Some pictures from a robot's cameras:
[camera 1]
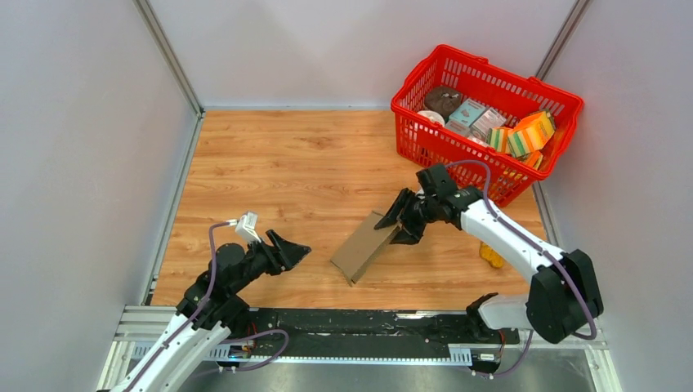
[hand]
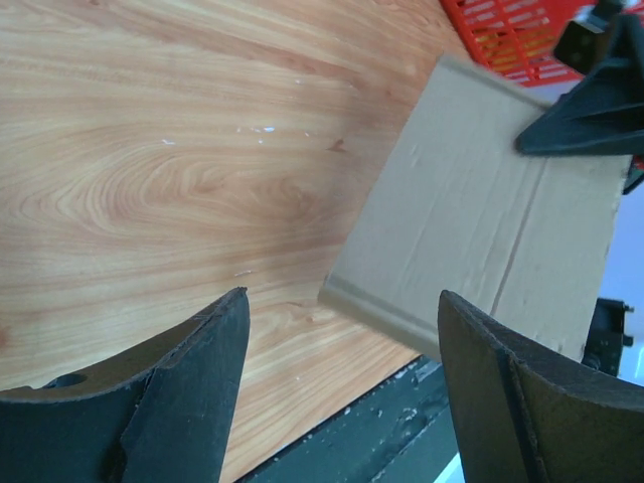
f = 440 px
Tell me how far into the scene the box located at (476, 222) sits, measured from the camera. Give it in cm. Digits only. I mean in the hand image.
24.8
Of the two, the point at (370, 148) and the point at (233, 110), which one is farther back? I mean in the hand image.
point at (370, 148)
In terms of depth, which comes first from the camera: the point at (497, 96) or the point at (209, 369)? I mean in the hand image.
point at (209, 369)
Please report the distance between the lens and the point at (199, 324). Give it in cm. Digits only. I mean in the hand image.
10.7
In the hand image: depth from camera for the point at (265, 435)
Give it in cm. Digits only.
27.4
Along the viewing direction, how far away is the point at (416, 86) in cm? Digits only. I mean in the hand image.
47.3
